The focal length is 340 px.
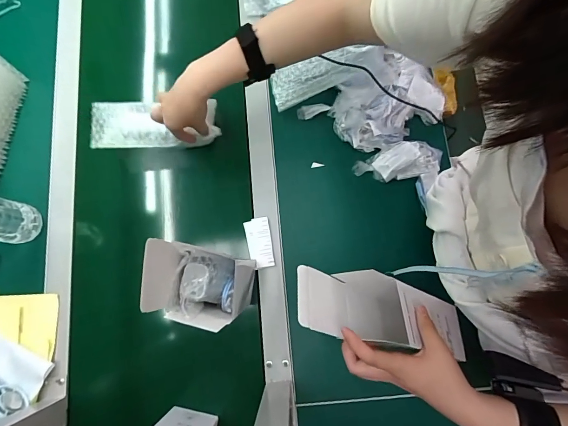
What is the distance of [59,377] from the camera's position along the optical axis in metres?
0.51

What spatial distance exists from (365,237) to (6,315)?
587 mm

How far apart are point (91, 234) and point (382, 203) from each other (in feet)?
1.97

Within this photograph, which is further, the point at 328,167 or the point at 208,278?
the point at 328,167

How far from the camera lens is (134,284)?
2.502 feet

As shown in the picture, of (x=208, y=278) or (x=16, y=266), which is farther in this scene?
(x=16, y=266)

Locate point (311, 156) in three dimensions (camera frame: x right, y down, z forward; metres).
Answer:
(0.047, -0.096, 0.577)

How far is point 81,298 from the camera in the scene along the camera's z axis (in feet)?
2.26

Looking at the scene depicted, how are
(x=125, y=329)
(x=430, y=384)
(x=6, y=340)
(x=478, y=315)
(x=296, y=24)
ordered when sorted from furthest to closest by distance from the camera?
(x=125, y=329), (x=6, y=340), (x=478, y=315), (x=296, y=24), (x=430, y=384)

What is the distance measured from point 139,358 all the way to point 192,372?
0.372 ft

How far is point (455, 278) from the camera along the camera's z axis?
43.9 cm

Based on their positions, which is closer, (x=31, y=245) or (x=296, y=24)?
(x=296, y=24)

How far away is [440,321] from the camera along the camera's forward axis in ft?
1.41

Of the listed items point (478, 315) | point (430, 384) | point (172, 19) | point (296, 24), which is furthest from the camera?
point (172, 19)

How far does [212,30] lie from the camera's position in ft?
6.73

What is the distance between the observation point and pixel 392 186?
0.56 metres

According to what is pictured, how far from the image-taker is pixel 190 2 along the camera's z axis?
1821 mm

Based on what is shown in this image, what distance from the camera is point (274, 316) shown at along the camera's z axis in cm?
53.6

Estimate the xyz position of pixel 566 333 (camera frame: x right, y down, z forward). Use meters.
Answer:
(0.126, 0.054, 0.150)

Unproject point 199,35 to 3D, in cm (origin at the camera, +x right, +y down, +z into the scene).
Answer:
(-50.6, -105.7, 200.4)

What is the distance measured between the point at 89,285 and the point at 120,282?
2.39 inches

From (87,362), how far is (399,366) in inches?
23.32

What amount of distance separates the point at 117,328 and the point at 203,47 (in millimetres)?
1873
